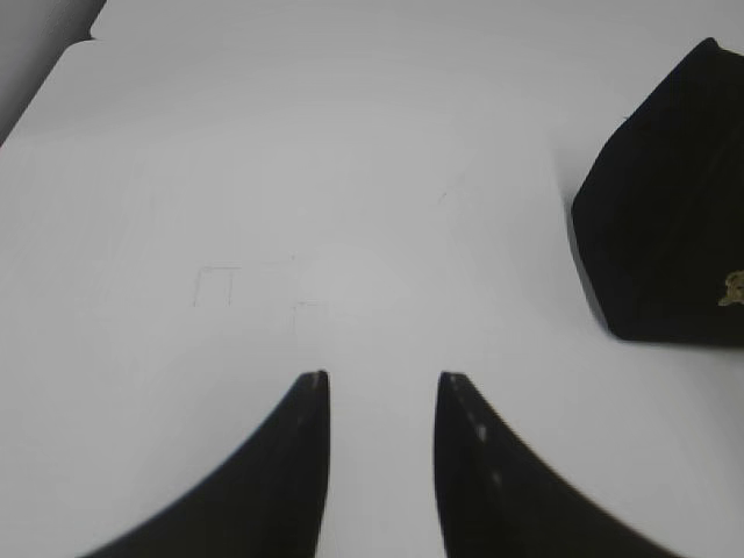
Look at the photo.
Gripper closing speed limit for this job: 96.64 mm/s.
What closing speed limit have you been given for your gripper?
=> 96.64 mm/s
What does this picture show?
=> It shows a white surface with a black, bag-like object at the right edge and two dark gripper fingers at the bottom.
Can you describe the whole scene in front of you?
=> My two dark gripper fingers reach in from the bottom over a mostly bare white surface with a few faint thin lines on it. At the right edge is a black, bag-like object that is partly cut off, with a small tan or gold detail on it.
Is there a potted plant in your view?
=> No, there isn't.
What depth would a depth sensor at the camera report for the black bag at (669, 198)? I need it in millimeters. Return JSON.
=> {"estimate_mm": 330}
